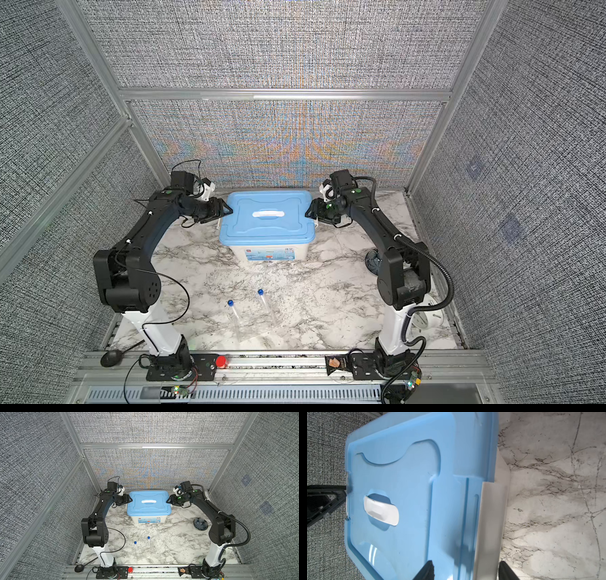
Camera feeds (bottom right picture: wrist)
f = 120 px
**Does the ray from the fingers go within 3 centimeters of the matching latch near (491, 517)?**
no

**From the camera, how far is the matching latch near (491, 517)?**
about 8.4 centimeters

